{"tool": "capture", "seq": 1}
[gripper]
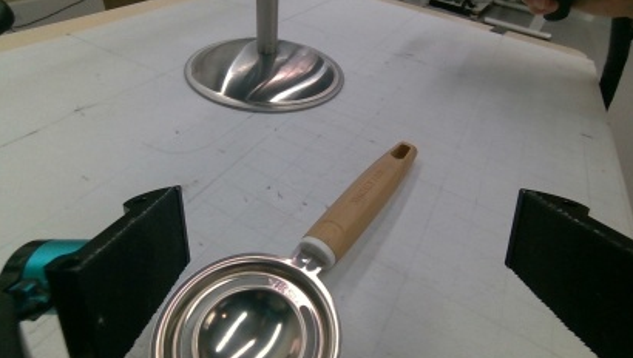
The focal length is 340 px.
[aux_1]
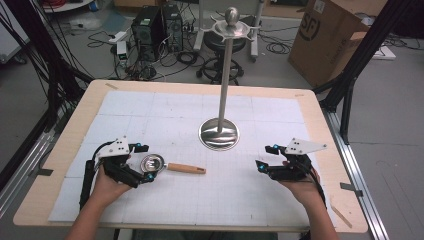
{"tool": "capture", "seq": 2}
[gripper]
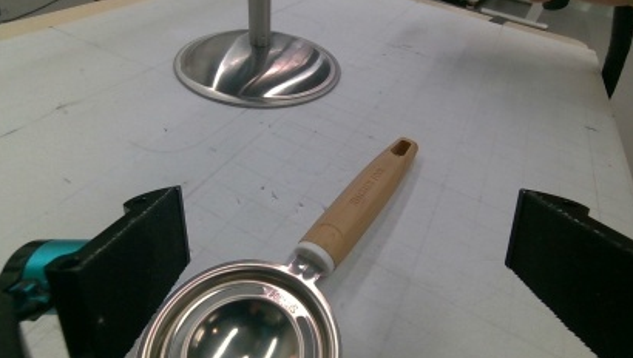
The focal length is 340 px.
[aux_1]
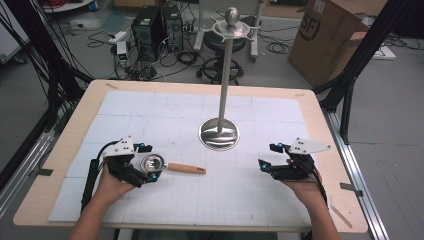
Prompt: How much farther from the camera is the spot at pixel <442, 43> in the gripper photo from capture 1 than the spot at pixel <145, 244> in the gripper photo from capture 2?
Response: 369 mm

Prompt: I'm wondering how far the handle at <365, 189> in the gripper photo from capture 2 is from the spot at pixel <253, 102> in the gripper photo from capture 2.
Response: approximately 124 mm

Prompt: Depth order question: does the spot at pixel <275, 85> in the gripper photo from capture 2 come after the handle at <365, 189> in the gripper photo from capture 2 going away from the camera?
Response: yes

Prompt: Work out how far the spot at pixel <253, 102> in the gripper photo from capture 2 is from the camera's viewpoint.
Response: approximately 259 mm

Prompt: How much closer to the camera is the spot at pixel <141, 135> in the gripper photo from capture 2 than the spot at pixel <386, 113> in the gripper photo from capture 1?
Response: 74 mm

